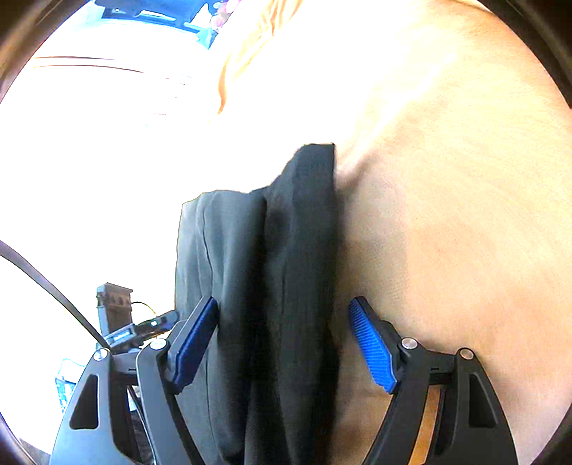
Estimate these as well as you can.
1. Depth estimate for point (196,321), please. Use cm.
around 9.7 cm
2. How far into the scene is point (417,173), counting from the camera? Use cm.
around 11.0 cm
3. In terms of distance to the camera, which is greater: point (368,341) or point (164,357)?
point (368,341)
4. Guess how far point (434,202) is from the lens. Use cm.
around 10.0 cm
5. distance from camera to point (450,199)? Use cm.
around 9.2 cm
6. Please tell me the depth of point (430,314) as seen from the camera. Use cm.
around 9.2 cm
